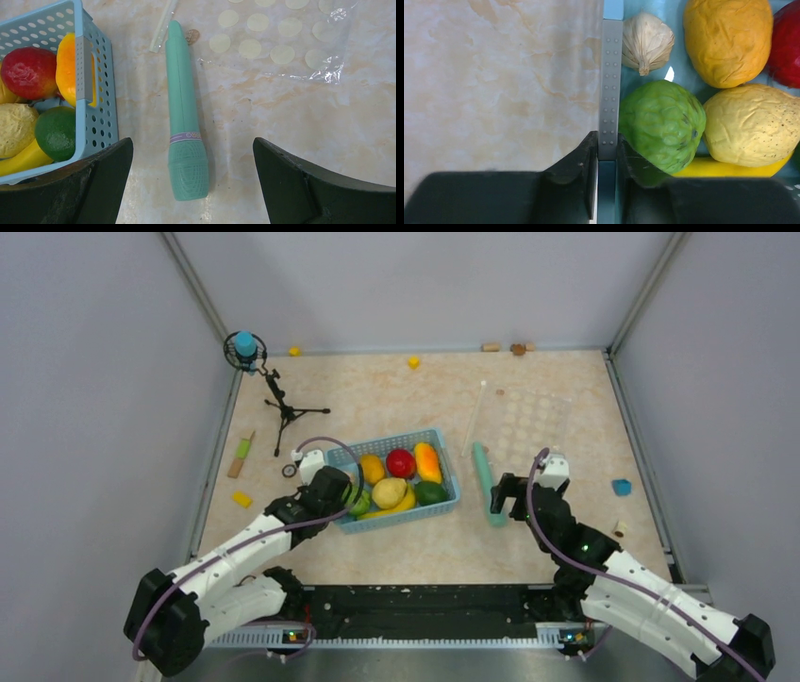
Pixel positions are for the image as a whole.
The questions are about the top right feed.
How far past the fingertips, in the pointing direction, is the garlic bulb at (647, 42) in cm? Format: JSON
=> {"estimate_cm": 5.3}
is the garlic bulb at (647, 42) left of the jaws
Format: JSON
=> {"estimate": false}
